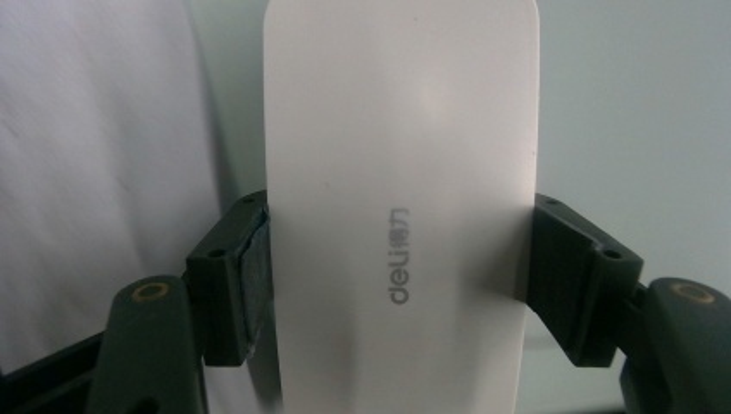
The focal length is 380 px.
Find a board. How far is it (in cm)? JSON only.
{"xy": [402, 76], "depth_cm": 8.3}
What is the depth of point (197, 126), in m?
0.108
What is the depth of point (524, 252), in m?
0.089
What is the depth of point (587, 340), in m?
0.073
